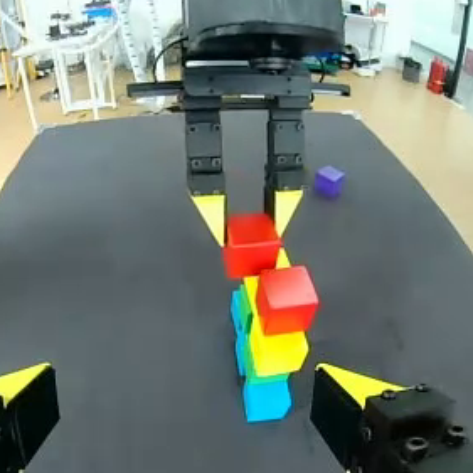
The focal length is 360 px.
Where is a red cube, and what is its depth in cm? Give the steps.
Position in the image: (285, 298)
Edge pixels: (282, 269), (291, 333)
Span in pixels = √((291 - 282)² + (333 - 269)²) = 65 px
Physical span ≈ 3.9 cm
Distance from the camera = focal length × physical span / span in pixels = 360 × 3.9 / 65 = 21.6 cm
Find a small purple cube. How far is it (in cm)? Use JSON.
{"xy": [330, 177], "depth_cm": 45.9}
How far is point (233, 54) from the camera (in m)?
0.17
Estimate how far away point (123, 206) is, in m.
0.46
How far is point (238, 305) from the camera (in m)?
0.30
